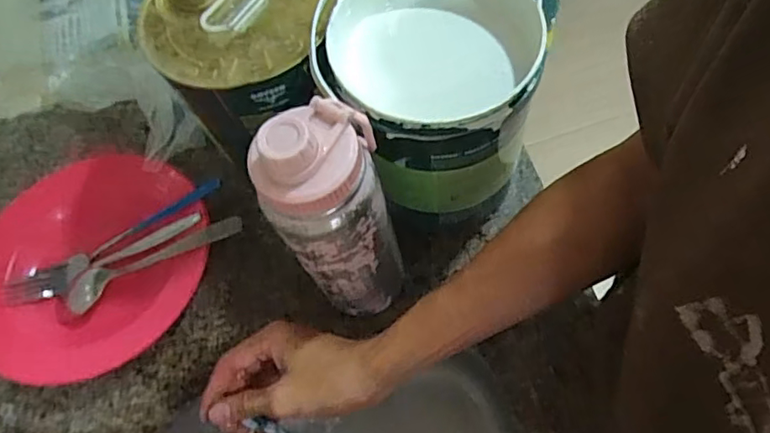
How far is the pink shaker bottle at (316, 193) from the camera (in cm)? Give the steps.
Opposite edges: (293, 107), (361, 315)
Real size ≈ 15.7 cm
Apparent size = √((361 − 293)² + (315 − 107)²) = 219 px
Focal length ≈ 570 px
Depth = focal length × real size / apparent size = 570 × 15.7 / 219 = 40.9 cm
